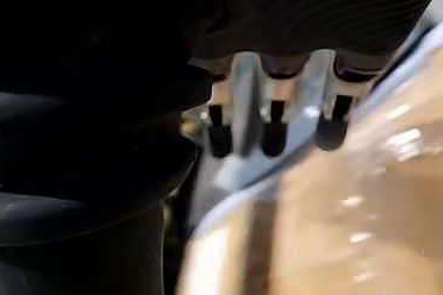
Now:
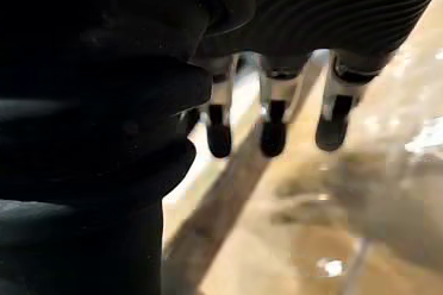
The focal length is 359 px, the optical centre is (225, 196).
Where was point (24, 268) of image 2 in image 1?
on the gripper
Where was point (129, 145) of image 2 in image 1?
on the gripper
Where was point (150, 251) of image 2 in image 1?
on the gripper
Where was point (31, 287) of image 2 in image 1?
on the gripper
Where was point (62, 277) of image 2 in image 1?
on the gripper
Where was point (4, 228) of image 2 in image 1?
on the gripper
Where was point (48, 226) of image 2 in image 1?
on the gripper
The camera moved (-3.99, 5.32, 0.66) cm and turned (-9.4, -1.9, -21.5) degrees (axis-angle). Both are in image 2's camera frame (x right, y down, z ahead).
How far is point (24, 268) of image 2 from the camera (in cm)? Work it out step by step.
Same point in image 1: it moves with the camera, so can't triangulate
Depth by eye ≈ 6.2 cm
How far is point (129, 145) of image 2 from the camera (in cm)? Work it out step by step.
Same point in image 1: it moves with the camera, so can't triangulate
Depth by eye ≈ 5.9 cm
